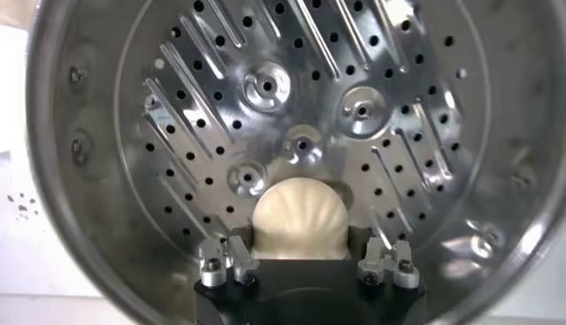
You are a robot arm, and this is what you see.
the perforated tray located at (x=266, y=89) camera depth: 21 cm
